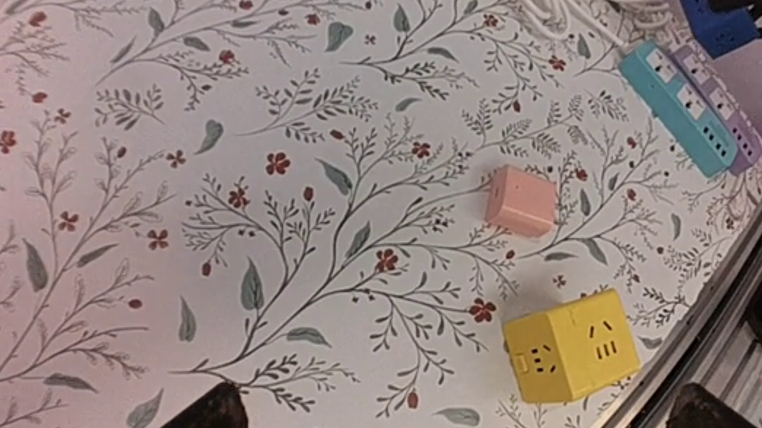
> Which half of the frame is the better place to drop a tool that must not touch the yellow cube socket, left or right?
left
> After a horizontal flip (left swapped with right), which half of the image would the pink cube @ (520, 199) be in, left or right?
left
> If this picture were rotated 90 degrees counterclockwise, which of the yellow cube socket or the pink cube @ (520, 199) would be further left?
the pink cube
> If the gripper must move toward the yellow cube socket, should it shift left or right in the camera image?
right
